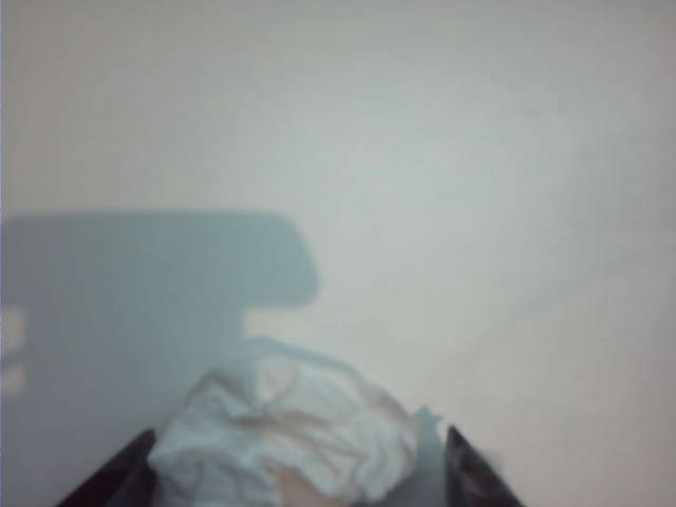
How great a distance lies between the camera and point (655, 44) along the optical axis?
135 mm

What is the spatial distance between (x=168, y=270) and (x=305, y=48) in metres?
0.073

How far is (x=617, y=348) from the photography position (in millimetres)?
118

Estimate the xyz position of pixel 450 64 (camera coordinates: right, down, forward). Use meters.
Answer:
(0.029, -0.053, 0.135)

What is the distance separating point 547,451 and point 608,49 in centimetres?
11.0

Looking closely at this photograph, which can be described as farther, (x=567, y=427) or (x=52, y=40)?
(x=52, y=40)

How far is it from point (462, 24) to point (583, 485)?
0.124m

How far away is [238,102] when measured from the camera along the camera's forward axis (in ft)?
0.440

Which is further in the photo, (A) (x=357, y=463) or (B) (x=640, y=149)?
(B) (x=640, y=149)

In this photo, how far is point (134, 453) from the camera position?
8.6 cm

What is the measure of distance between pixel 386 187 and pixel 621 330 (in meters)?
0.068

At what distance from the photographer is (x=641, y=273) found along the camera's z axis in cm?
12.2

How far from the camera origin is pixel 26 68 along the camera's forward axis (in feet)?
0.452

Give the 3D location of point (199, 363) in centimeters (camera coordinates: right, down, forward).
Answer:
(-3.7, 2.7, 11.9)

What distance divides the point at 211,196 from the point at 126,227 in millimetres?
24

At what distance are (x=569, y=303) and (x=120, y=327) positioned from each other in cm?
11.3

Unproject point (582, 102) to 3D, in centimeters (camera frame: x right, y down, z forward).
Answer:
(6.4, -4.2, 13.2)

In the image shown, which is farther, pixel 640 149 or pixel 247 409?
pixel 640 149

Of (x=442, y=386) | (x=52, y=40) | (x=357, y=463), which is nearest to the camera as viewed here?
(x=357, y=463)

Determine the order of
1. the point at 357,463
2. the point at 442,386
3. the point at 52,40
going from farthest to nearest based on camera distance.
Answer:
the point at 52,40, the point at 442,386, the point at 357,463

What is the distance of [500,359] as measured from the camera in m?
0.118

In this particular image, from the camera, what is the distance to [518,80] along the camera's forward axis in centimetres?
13.4

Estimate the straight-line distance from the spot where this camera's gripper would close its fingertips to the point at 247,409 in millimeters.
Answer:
14

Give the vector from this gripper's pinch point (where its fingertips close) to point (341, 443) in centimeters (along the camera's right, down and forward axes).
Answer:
(0.8, 0.1, 0.3)

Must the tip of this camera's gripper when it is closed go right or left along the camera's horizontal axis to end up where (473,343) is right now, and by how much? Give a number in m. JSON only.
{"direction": "right", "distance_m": 0.041}

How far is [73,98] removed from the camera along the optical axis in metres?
0.135
